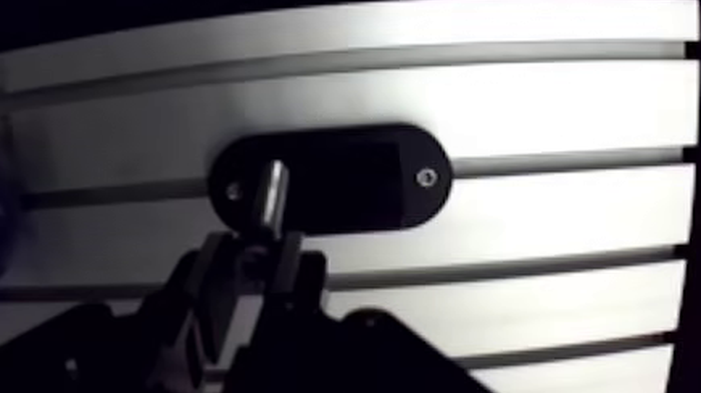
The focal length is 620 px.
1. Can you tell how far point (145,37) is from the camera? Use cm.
Around 25 cm.
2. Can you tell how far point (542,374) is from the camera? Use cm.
Around 30 cm.
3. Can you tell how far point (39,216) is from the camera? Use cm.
Around 28 cm.
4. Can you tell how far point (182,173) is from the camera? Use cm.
Around 27 cm.
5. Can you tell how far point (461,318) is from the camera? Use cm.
Around 29 cm.
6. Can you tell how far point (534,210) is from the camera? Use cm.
Around 27 cm.
